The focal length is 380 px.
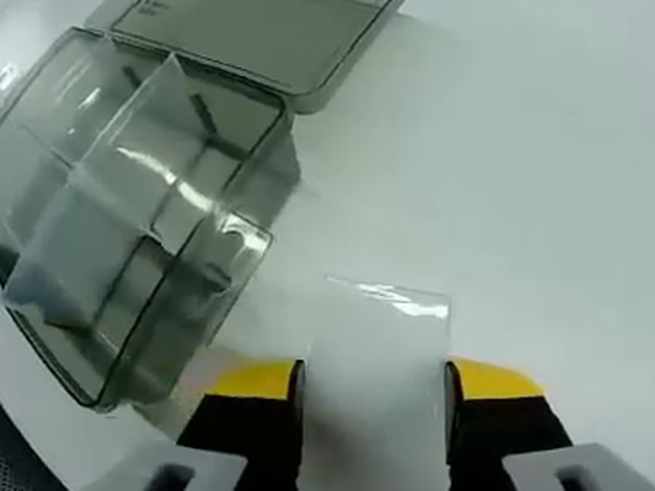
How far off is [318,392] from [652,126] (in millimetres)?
224

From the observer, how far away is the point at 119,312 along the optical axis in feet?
0.470

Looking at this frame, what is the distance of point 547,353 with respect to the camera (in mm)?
122

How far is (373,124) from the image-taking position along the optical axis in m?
0.161

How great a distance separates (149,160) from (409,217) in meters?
0.107

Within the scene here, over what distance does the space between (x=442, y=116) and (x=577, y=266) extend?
0.092 m

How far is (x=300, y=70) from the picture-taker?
0.127 metres

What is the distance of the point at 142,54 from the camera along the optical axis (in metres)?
0.138

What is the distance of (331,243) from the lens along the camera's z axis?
14.5 cm

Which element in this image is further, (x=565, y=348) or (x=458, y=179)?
(x=458, y=179)

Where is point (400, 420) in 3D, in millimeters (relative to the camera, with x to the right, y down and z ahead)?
(24, 64, 121)

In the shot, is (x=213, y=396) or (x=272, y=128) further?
(x=272, y=128)

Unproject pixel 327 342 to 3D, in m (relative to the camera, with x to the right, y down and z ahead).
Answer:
(0.000, 0.036, 0.133)

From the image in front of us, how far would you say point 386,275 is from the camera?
0.139 m

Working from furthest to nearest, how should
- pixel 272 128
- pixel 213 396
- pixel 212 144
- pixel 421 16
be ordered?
pixel 421 16 → pixel 212 144 → pixel 272 128 → pixel 213 396

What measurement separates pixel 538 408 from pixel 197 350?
11.7 centimetres

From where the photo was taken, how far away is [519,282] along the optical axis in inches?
5.20
